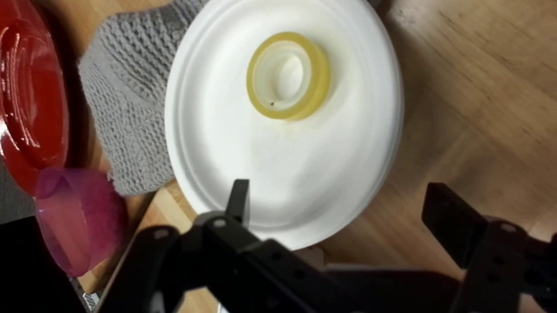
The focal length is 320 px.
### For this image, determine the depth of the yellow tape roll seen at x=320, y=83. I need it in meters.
0.156 m

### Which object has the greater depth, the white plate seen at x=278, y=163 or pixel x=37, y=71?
pixel x=37, y=71

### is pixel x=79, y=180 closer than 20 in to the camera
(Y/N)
Y

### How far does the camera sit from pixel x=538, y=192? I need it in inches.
5.8 in

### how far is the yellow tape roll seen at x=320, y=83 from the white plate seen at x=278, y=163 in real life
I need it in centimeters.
5.3 cm

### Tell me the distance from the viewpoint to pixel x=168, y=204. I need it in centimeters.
30.3 cm

